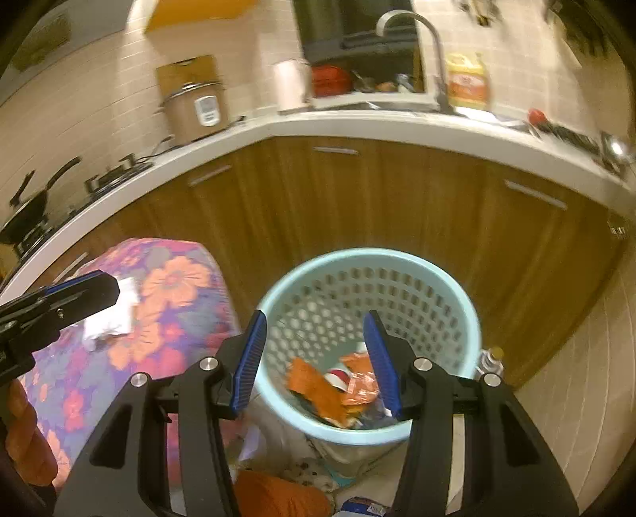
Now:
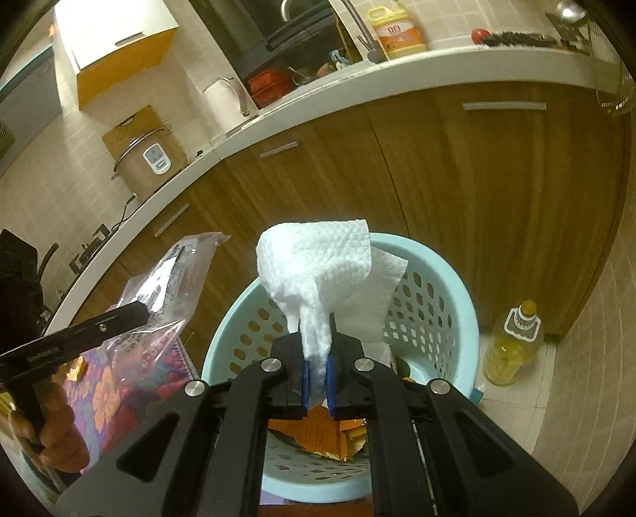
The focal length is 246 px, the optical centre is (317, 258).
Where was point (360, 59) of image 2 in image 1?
[423, 91]
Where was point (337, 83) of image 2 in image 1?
[413, 120]
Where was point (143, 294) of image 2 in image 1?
moved
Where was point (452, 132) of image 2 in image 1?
[488, 197]
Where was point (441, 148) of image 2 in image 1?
[474, 205]
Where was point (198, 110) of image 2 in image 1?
[255, 77]
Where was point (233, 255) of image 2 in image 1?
[251, 226]
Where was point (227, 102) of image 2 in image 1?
[292, 83]
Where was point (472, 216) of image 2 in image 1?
[476, 265]
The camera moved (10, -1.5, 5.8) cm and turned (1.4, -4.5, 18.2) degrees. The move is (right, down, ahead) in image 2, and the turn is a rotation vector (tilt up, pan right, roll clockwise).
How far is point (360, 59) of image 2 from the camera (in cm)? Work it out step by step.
Match in image 1: (423, 91)
Lens distortion: too large to triangulate
Estimated depth ≈ 73.0 cm
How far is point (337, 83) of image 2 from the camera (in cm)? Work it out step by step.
Match in image 1: (413, 120)
Lens distortion: too large to triangulate
Estimated depth ≈ 35.0 cm
